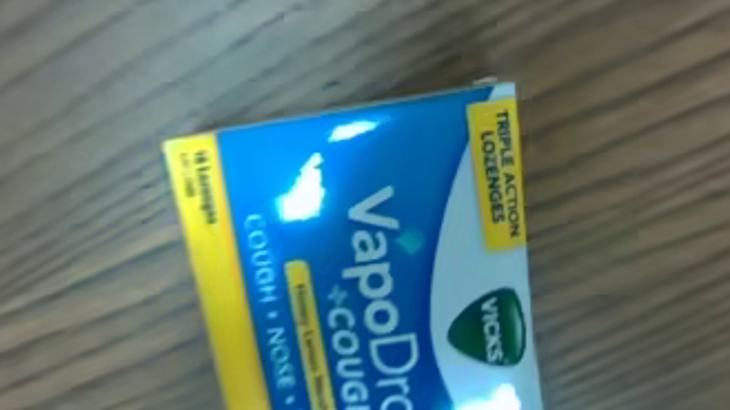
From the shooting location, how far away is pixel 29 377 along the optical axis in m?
0.204

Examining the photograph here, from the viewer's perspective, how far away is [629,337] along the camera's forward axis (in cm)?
20.4

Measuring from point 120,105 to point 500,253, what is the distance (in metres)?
0.104

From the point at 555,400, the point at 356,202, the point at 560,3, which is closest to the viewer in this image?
the point at 356,202

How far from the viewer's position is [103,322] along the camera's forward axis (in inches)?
7.90

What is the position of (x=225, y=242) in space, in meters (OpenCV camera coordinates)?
(-0.032, 0.009, 0.166)

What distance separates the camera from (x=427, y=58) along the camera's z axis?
0.616 feet

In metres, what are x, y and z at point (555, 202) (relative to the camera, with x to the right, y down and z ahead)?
(0.051, 0.000, 0.196)

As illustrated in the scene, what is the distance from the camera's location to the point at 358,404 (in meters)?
0.172

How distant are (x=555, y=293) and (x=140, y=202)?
117mm

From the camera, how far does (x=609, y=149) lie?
0.193 meters

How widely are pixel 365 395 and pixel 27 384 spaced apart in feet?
0.341

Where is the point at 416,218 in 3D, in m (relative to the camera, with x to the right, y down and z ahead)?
(0.011, 0.003, 0.165)

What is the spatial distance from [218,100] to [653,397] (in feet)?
0.491

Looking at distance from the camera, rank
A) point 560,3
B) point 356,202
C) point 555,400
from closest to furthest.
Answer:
1. point 356,202
2. point 560,3
3. point 555,400

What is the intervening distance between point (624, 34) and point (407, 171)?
0.071 metres

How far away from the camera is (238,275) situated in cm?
16.7

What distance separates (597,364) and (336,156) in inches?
4.03

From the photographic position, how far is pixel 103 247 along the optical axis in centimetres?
19.6

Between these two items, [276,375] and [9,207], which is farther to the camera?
[9,207]

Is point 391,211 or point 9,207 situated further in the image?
point 9,207

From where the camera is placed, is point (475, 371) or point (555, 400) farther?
point (555, 400)

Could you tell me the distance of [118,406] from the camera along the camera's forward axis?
0.676 ft
